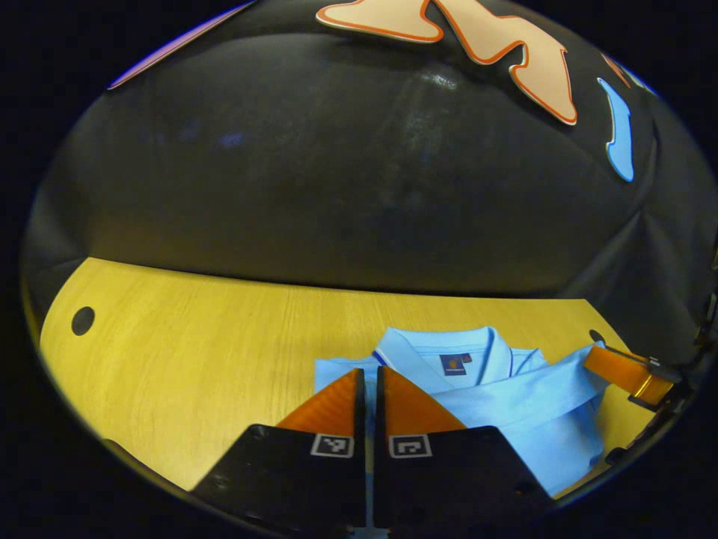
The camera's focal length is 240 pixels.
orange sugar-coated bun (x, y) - not in frame
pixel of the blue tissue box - blue tissue box not visible
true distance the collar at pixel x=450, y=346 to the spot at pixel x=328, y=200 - 20.9 cm
